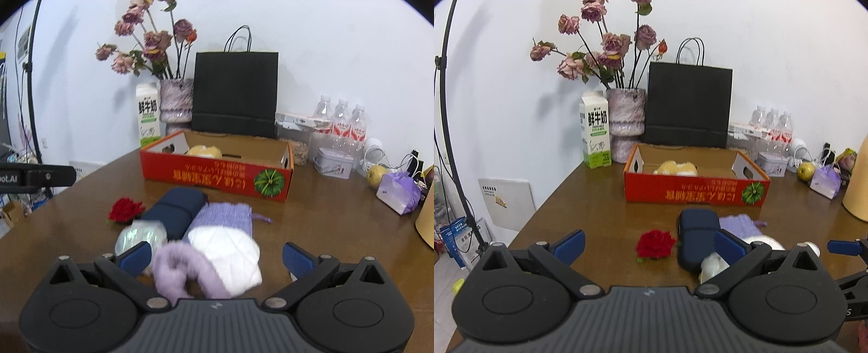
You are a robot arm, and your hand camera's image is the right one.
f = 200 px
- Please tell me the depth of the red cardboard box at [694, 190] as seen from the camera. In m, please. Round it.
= 0.42
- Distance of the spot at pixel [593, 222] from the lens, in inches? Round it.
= 15
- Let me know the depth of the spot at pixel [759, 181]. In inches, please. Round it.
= 16
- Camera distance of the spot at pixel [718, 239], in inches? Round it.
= 5
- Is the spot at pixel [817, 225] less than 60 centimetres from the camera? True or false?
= True.
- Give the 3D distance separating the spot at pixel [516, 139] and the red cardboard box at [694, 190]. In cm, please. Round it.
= 83
